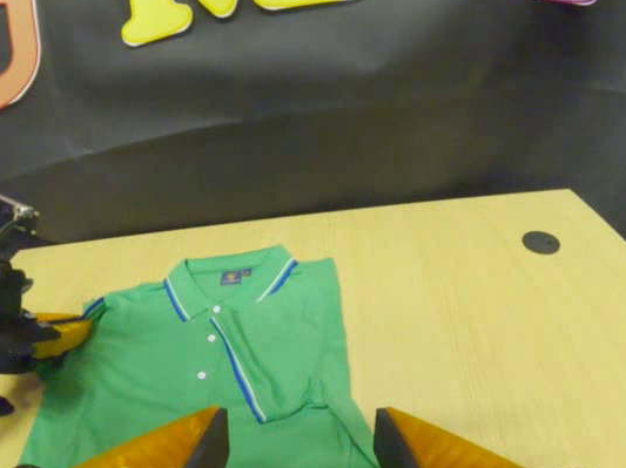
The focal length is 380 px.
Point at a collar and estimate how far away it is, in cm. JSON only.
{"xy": [192, 299], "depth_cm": 45.7}
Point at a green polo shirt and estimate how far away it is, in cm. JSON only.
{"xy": [223, 337], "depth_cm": 38.8}
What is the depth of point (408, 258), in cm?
47.0
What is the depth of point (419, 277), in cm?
43.6
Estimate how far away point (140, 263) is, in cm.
57.1
